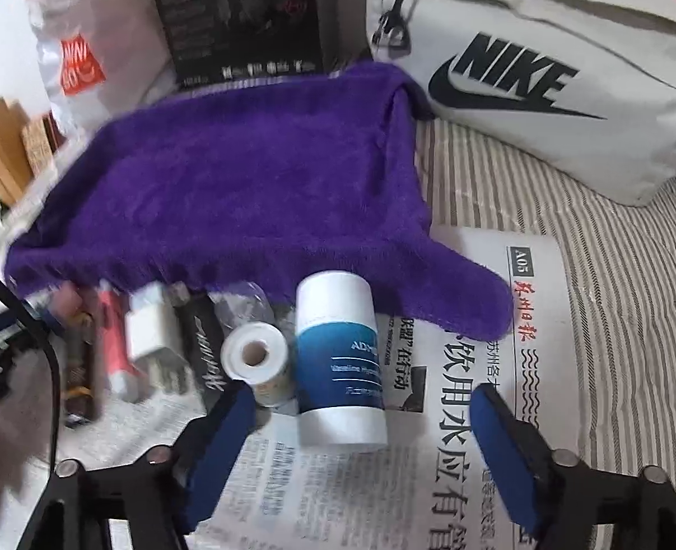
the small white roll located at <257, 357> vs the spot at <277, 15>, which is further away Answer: the spot at <277, 15>
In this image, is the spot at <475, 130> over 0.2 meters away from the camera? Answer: yep
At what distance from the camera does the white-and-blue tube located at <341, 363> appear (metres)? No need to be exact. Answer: 0.13 meters
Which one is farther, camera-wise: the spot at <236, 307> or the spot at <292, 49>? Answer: the spot at <292, 49>
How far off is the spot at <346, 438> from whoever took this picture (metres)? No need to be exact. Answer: 0.11 meters
